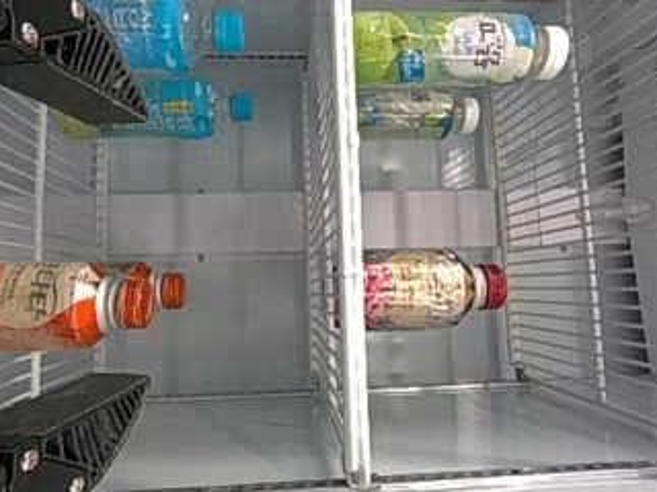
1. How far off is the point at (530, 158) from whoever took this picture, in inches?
25.7 inches.
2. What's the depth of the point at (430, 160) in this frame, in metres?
0.676 metres.
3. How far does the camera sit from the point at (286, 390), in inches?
22.9 inches.
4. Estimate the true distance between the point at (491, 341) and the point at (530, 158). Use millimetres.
270 millimetres.
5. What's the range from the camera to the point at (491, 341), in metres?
0.659 metres.
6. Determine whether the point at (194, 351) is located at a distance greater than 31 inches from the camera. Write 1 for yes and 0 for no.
0
